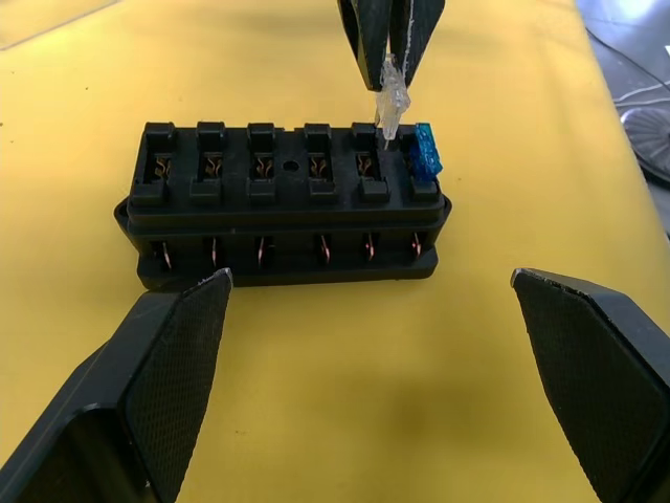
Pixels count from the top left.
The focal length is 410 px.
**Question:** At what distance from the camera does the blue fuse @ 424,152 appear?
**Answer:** 5 inches

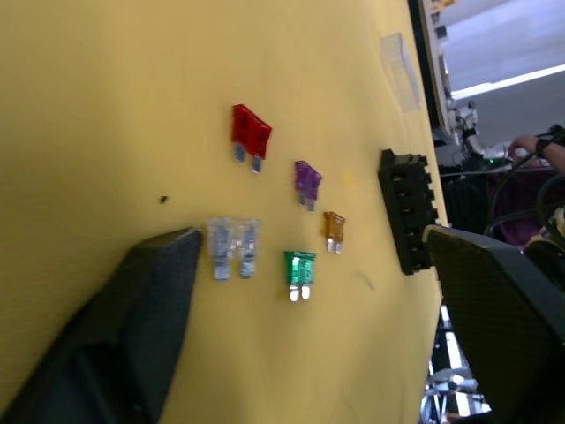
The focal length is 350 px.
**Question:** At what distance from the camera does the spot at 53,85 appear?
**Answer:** 3 inches

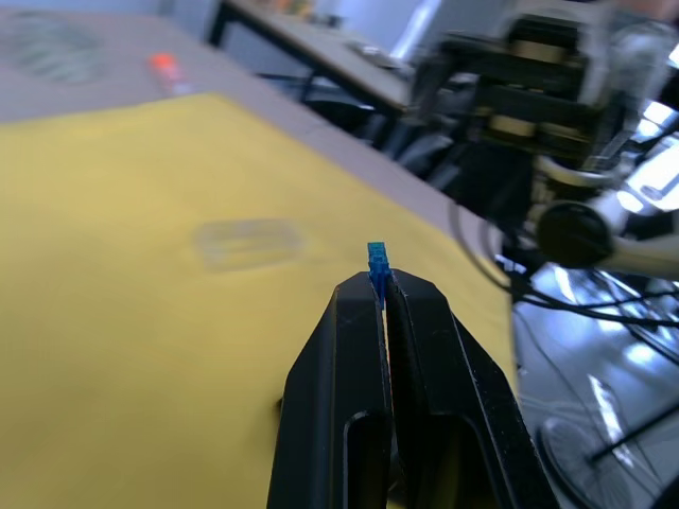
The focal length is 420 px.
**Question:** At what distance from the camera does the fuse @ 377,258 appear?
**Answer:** 4 inches

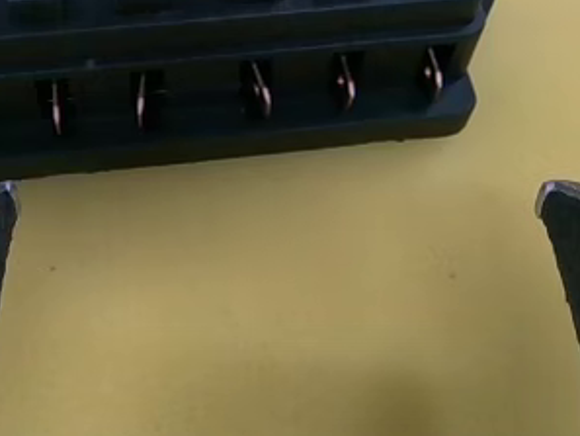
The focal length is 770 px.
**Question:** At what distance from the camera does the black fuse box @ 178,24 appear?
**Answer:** 4 inches

